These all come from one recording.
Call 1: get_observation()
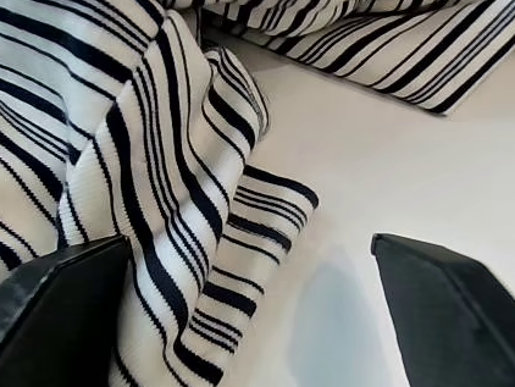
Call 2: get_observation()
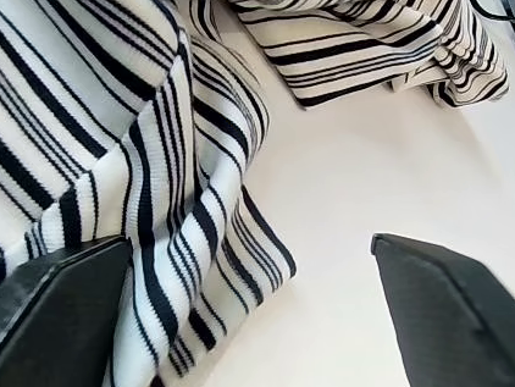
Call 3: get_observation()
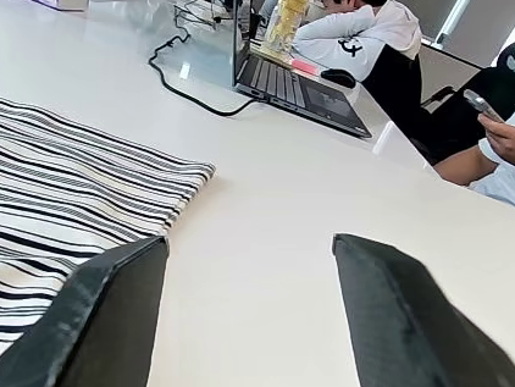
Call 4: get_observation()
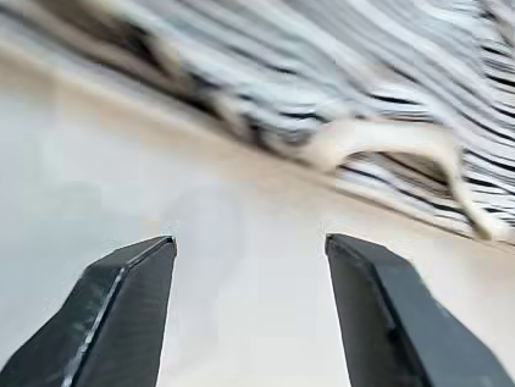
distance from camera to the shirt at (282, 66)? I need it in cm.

17.5

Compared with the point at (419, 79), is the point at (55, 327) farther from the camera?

No.

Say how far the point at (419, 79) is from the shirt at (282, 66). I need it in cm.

11.4

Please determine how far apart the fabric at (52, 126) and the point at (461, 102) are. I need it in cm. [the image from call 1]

17.4

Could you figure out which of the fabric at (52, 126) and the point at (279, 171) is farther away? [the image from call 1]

point at (279, 171)

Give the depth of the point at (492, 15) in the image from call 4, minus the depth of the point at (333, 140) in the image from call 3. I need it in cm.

-20.5

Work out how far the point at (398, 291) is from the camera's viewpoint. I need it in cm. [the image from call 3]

6.6

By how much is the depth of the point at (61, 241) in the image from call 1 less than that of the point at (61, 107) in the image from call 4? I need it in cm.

3.9

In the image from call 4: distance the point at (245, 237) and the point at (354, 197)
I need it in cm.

7.3

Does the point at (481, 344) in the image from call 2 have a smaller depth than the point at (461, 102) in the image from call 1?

Yes.

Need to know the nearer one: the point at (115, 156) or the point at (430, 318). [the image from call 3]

point at (430, 318)

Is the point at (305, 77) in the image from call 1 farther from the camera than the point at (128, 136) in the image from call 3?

No.

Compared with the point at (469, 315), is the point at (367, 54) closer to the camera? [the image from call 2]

No.

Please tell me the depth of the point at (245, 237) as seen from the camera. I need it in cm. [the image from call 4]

15.2

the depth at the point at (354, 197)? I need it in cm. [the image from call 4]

19.6

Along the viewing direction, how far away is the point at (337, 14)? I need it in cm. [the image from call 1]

16.4

